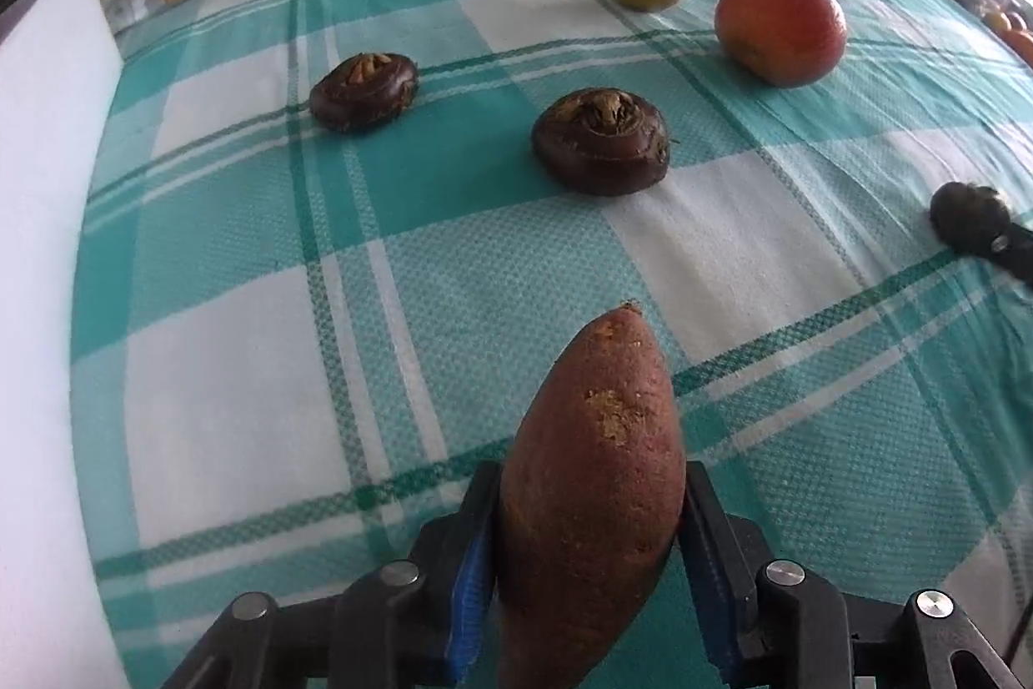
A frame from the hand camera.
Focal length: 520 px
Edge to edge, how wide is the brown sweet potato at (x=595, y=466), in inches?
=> 1.4 in
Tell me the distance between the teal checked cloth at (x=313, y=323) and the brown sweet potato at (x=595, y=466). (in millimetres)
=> 102 mm
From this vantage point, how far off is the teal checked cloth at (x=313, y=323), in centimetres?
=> 14.1 cm
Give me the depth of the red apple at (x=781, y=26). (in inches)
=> 7.6 in
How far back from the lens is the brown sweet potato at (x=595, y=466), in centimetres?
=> 9.1 cm
